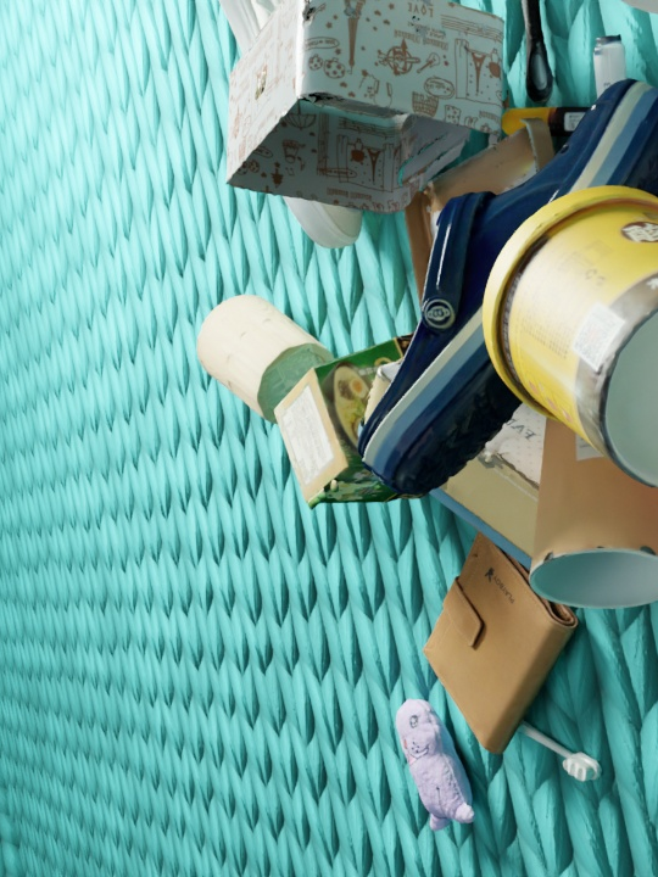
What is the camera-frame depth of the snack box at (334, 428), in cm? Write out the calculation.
Edges: (383, 342), (383, 502)
True size across the view: about 11.9 cm
Apparent size = 502 - 342 = 160 px
Focal length: about 1120 px
Depth = focal length * true size / apparent size = 1120 * 11.9 / 160 = 83.3 cm
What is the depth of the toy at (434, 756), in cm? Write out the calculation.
Edges: (413, 698), (459, 823)
True size across the view: about 10.7 cm
Apparent size = sqrt((459 - 413)^2 + (823 - 698)^2) = 133 px
Depth = focal length * true size / apparent size = 1120 * 10.7 / 133 = 90.1 cm
